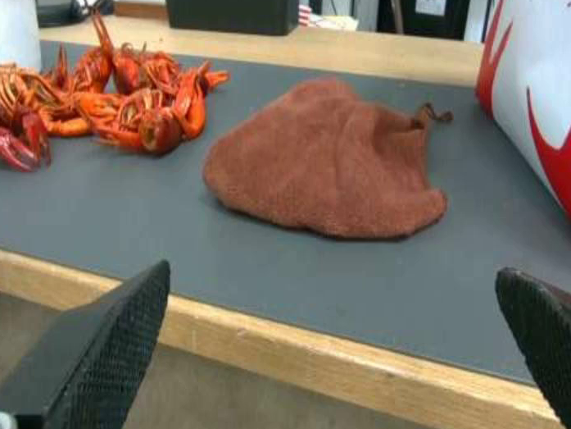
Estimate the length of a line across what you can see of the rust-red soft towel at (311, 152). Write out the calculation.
Physical size ≈ 15.2 cm
Opposite edges: (224, 135), (426, 176)
Size in pixels = √((426 − 224)² + (176 − 135)²) = 206 px
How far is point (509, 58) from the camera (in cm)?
32.9
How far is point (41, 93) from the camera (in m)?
0.354
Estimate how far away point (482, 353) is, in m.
0.188
